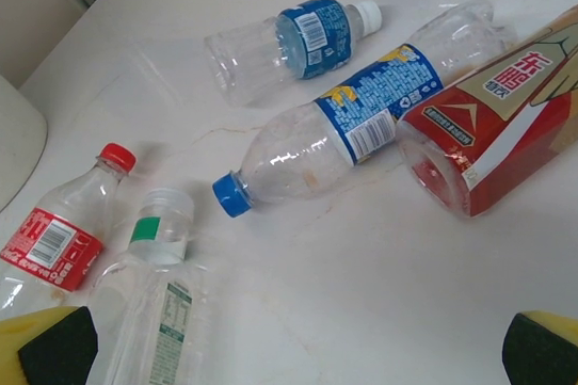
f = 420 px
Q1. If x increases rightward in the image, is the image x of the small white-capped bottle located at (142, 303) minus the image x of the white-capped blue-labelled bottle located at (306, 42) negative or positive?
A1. negative

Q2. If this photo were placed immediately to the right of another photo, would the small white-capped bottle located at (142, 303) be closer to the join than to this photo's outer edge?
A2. yes

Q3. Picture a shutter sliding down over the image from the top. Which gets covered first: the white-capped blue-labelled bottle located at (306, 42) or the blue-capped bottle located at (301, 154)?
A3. the white-capped blue-labelled bottle

